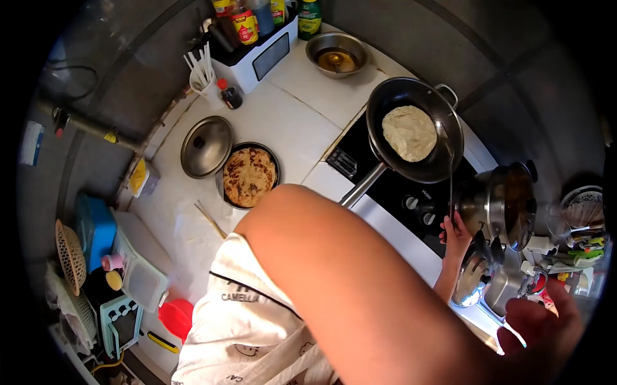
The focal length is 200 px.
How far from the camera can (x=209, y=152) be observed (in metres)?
0.560

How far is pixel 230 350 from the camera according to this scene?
0.288ft

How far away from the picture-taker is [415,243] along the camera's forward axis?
56.7 centimetres

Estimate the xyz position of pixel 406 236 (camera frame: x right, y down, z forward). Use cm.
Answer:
(27.3, 13.6, 55.3)

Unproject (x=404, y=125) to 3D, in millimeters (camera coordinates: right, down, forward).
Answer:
(280, -218, 568)

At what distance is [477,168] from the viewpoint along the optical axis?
64.4 centimetres

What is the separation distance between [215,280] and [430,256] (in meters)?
0.646

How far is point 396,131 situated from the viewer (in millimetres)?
567

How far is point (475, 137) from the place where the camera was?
578 millimetres

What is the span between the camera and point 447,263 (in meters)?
0.331

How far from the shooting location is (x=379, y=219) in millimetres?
549

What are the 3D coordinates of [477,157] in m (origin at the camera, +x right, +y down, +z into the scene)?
(0.704, -0.155, 0.647)

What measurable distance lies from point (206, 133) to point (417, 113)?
72.1 cm

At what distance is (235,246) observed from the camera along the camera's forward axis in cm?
12.8
